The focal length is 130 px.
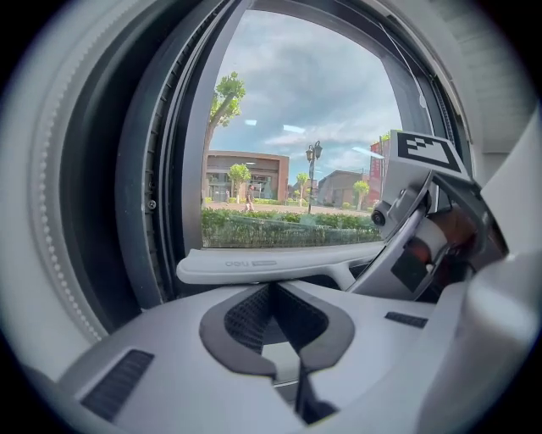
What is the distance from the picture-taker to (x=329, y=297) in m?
0.066

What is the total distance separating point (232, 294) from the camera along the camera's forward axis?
0.246 feet

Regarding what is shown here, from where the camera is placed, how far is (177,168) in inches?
3.30

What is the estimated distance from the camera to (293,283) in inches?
3.56

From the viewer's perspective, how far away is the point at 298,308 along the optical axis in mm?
70

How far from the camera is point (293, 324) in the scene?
0.243 feet

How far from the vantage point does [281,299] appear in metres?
0.087

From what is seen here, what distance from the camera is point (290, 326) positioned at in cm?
7.7
